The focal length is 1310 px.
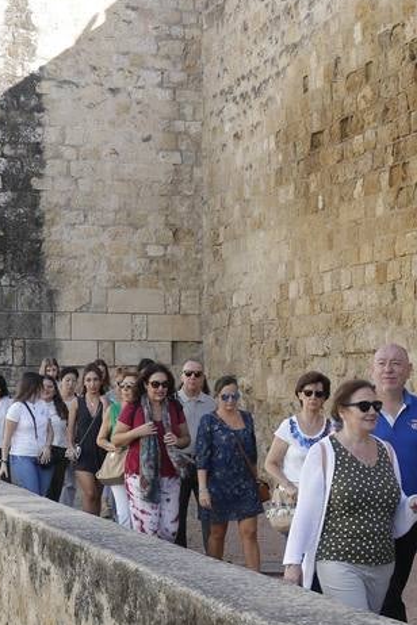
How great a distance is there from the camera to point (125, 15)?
14.8m

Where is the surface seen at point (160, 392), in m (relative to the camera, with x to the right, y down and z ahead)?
(-0.26, 0.44, 7.14)

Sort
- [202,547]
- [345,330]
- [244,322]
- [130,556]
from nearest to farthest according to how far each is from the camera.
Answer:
[130,556]
[202,547]
[345,330]
[244,322]

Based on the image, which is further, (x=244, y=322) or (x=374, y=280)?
(x=244, y=322)

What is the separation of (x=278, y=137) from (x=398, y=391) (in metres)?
7.73

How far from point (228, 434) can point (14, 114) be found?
8.04 meters

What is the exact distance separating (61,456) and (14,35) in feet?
21.9

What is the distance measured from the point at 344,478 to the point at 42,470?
4781 mm

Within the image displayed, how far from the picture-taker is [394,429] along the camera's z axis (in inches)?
205

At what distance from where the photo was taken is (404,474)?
16.9 feet

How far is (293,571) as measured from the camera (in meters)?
4.57

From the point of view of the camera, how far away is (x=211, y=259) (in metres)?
14.6

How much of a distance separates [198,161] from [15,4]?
264 centimetres

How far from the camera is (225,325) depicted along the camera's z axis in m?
14.1

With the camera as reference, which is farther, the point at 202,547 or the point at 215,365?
the point at 215,365

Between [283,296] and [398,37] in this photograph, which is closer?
[398,37]

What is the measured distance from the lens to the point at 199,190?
14963 millimetres

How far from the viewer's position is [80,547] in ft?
12.7

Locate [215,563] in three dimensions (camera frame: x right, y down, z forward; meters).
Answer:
(0.02, 0.66, 3.45)

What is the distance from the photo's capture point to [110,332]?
14530 mm

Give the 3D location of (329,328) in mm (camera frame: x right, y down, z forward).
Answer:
(1065, 137, 11531)

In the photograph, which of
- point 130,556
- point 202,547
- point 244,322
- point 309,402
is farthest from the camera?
point 244,322

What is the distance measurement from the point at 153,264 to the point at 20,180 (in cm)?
174
